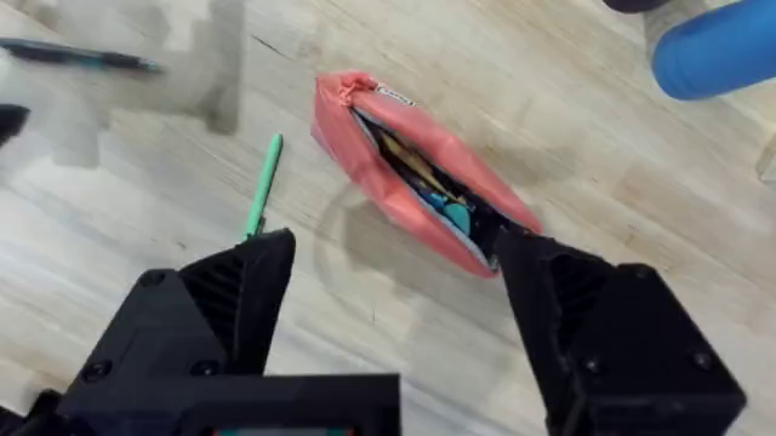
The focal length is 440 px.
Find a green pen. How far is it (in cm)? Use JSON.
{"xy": [257, 210], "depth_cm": 42.9}
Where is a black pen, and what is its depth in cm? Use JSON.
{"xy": [33, 50], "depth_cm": 41.1}
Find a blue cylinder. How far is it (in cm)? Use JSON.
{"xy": [715, 53], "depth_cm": 36.1}
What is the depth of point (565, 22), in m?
0.42
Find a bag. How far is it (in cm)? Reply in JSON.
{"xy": [414, 167], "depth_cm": 40.4}
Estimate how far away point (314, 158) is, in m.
0.43
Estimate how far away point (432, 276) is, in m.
0.45
